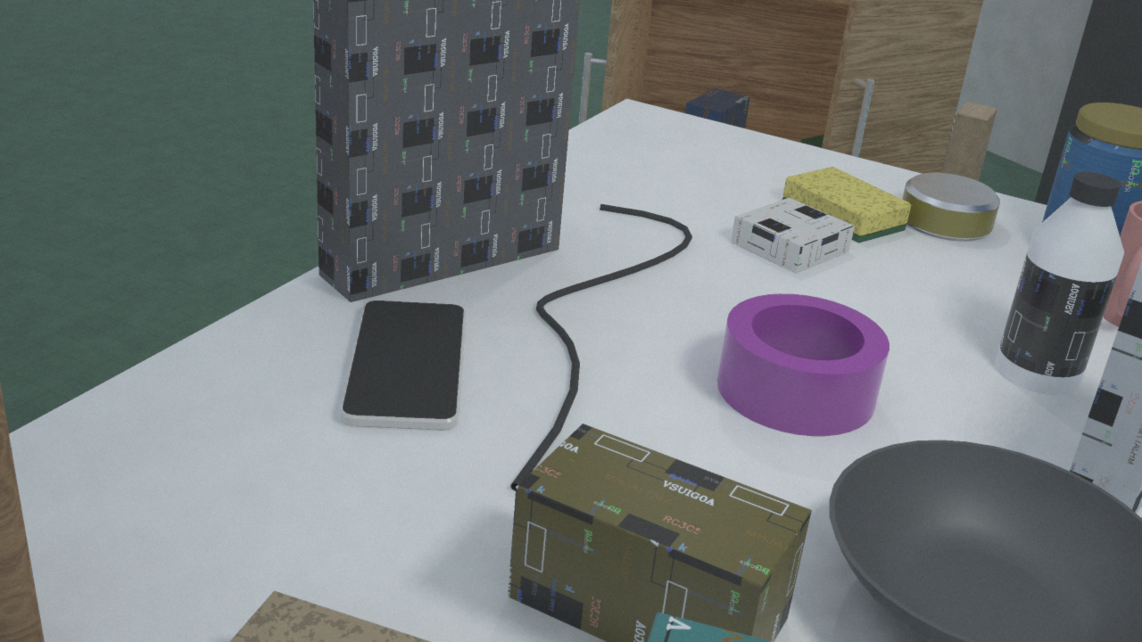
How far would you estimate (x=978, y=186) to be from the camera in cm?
112.0

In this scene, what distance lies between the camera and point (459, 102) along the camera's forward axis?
88.1 cm

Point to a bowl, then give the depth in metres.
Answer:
(989, 545), 0.700 metres

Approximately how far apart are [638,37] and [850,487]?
4.795 feet

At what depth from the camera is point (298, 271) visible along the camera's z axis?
9.574ft

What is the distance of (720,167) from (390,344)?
1.611 feet

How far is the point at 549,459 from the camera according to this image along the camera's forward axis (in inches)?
24.44

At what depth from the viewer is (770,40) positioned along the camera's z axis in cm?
219.9

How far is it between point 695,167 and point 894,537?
1.911 feet

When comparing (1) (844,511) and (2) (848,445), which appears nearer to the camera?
(1) (844,511)

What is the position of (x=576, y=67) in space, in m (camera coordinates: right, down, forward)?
(0.022, -0.951, 4.543)

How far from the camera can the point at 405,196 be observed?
888 mm

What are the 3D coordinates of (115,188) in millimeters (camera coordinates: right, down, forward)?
(-1221, -355, 3250)

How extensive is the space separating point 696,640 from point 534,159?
57.0cm

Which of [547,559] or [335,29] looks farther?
[335,29]

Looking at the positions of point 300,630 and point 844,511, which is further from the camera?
point 844,511

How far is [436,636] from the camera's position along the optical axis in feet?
1.988

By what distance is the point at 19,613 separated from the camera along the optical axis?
0.537 metres
